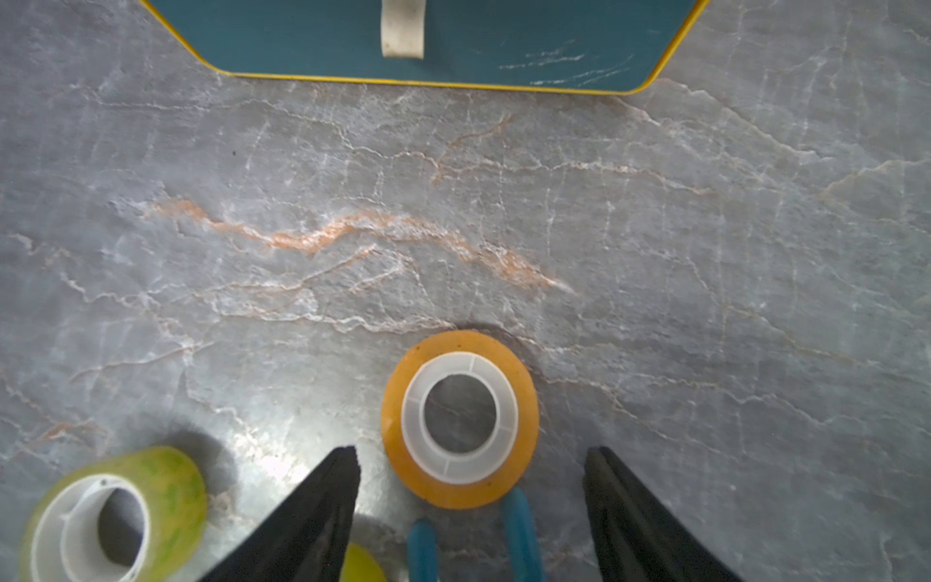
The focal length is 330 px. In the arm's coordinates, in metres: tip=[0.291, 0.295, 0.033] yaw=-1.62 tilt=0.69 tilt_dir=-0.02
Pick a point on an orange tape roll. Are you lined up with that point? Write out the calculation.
Orange tape roll: at (457, 479)
Spot straight below the gripper: (470, 454)
Error right in the image: about -0.005 m
Error up in the image: about -0.007 m
Image right, in the arm's axes = (cos(yaw), sin(yaw)) = (cos(-1.62), sin(-1.62)) = (-0.049, -0.999)
Image up, in the arm's axes = (-sin(yaw), cos(yaw)) = (0.999, -0.049)
Move = error right * image right + error up * image up = -0.005 * (-0.049, -0.999) + (-0.007) * (0.999, -0.049) = (-0.007, 0.005) m
Target = tip + move = (0.291, 0.295) + (-0.007, 0.005) = (0.284, 0.300) m
Length of the move = sqrt((-0.007)^2 + 0.005^2) = 0.009 m
Lined up (within 0.02 m)? 0.009 < 0.02, so yes
